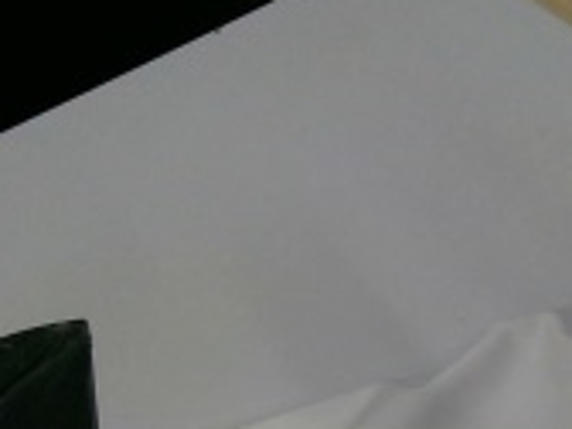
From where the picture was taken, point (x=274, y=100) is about 33.2 cm away.
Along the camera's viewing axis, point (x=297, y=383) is 23.6 cm out.
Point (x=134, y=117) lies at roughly 34.6 cm from the camera.
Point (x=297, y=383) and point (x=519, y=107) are 14.6 cm apart.
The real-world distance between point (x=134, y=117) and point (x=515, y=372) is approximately 20.9 cm.
